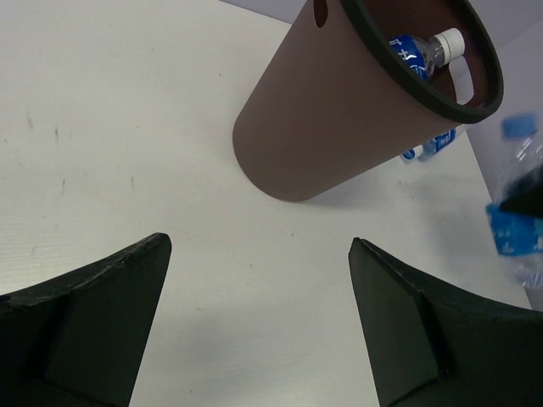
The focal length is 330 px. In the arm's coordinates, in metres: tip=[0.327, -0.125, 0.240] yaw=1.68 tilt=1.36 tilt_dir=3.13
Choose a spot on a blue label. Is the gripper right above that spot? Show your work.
Blue label: at (404, 46)
Where the gripper would land: (154, 307)
Gap right in the image ≈ 0.152 m
Gap up in the image ≈ 0.228 m
Image right, in the arm's axes = (cos(yaw), sin(yaw)) = (cos(1.68), sin(1.68)) = (-0.109, 0.994)
Image up, in the arm's axes = (-sin(yaw), cos(yaw)) = (-0.994, -0.109)
Move = gap right * image right + gap up * image up = 0.152 * (-0.109, 0.994) + 0.228 * (-0.994, -0.109) = (-0.243, 0.126) m
Target = tip + move = (0.327, -0.125) + (-0.243, 0.126) = (0.084, 0.001) m
Distance to move = sqrt((-0.243)^2 + 0.126^2) = 0.274 m
Lined up (within 0.02 m)? 0.274 >= 0.02, so no
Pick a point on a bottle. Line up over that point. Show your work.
Bottle: at (517, 233)
Where the gripper would land: (154, 307)
Gap right in the image ≈ 0.389 m
Gap up in the image ≈ 0.101 m
Image right, in the arm's axes = (cos(yaw), sin(yaw)) = (cos(1.68), sin(1.68)) = (-0.109, 0.994)
Image up, in the arm's axes = (-sin(yaw), cos(yaw)) = (-0.994, -0.109)
Move = gap right * image right + gap up * image up = 0.389 * (-0.109, 0.994) + 0.101 * (-0.994, -0.109) = (-0.143, 0.376) m
Target = tip + move = (0.327, -0.125) + (-0.143, 0.376) = (0.184, 0.251) m
Distance to move = sqrt((-0.143)^2 + 0.376^2) = 0.402 m
Lined up to begin with (within 0.02 m)? 0.402 >= 0.02, so no
